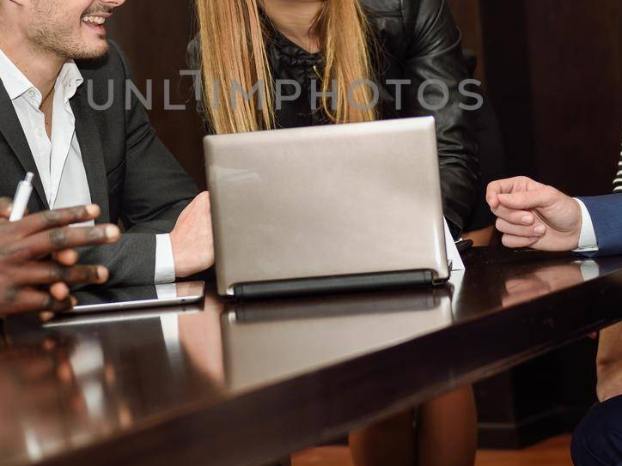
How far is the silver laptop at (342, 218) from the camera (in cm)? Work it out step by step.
Opposite edges: (211, 220), (441, 200)
Physical size ≈ 29.3 cm
Size in the image = √((441 − 211)² + (220 − 200)²) = 231 px
Focal length ≈ 1280 px
Distance = focal length × physical size / size in the image = 1280 × 29.3 / 231 = 162.4 cm
